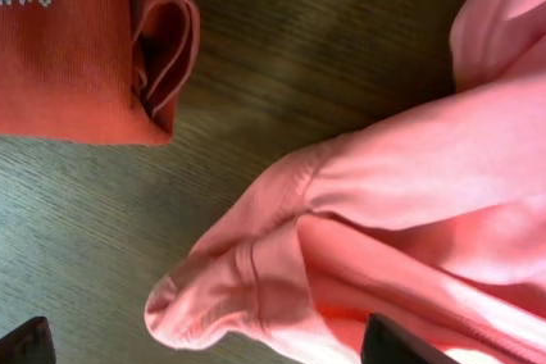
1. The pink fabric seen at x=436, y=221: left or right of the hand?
right
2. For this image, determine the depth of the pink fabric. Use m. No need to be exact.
0.14 m
